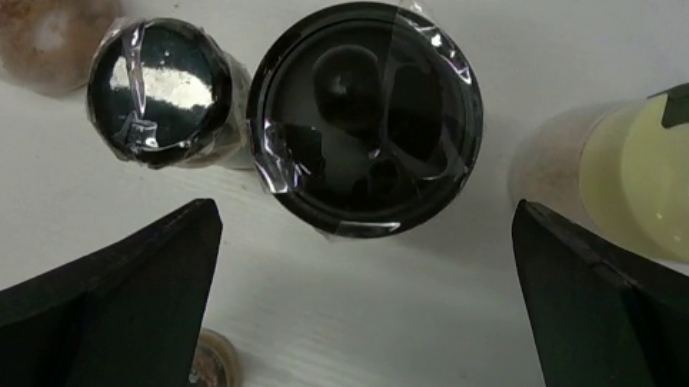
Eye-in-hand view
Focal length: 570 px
What is the Euclidean distance from the gripper fingertips to the pink-capped jar? (in centimeters) No need to be exact.
=> 15 cm
